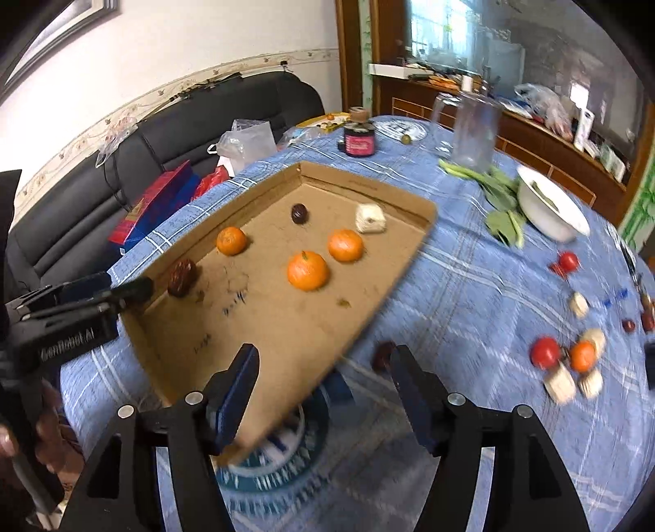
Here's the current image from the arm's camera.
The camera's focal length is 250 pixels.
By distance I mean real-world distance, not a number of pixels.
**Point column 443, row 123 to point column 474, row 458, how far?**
110.6 cm

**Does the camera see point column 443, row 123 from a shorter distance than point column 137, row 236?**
no

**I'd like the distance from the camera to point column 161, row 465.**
13.2 cm

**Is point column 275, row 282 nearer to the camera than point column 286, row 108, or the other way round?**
point column 275, row 282

